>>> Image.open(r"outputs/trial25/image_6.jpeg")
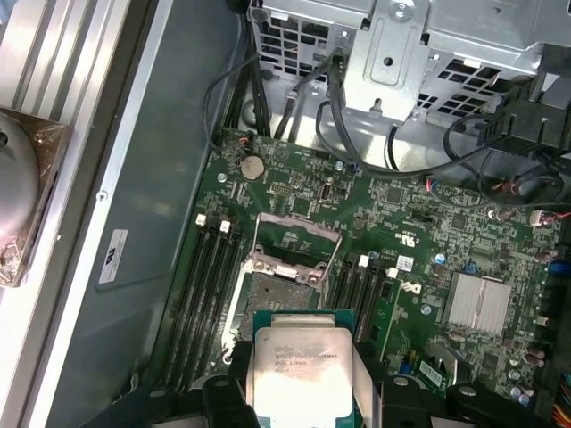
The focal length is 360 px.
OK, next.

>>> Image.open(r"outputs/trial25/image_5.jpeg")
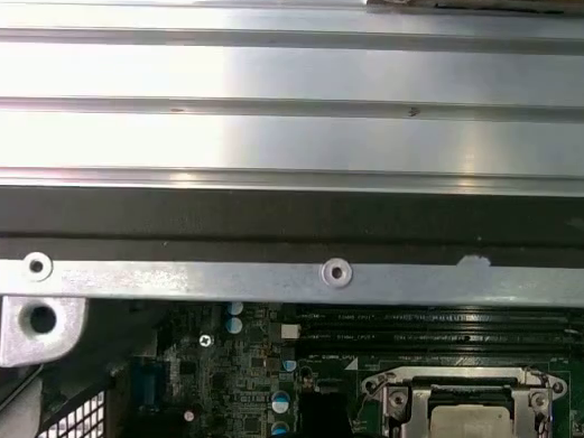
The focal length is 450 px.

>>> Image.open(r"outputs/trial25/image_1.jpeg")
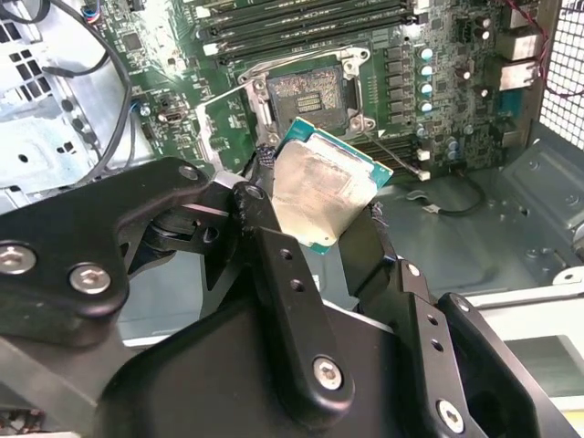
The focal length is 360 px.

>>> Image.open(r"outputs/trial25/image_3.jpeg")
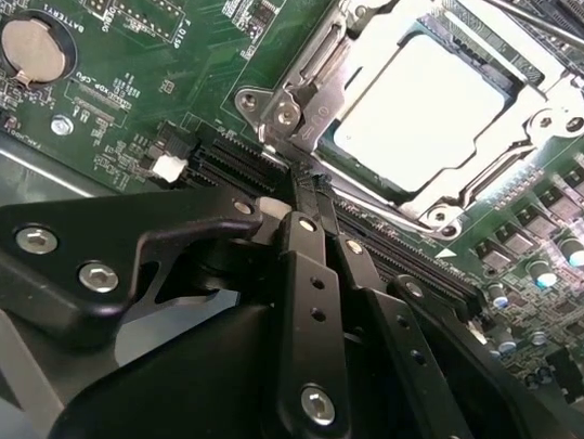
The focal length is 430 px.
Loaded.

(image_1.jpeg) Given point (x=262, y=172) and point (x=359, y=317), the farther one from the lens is point (x=262, y=172).
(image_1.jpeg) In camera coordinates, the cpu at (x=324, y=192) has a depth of 0.145 m.
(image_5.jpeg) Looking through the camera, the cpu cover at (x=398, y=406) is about 0.209 m away.
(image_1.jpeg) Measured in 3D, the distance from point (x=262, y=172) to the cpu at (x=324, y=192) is 0.028 m.
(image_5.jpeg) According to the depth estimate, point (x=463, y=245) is 0.074 m from the camera.
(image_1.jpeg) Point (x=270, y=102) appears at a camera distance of 0.290 m.
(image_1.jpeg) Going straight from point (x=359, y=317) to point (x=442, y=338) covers 0.021 m.
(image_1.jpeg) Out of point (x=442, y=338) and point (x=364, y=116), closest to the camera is point (x=442, y=338).
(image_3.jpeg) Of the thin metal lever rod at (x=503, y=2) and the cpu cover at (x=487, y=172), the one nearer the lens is the thin metal lever rod.
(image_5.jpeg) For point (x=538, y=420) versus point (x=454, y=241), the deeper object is point (x=538, y=420).
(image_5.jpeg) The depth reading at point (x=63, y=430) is 0.146 m.
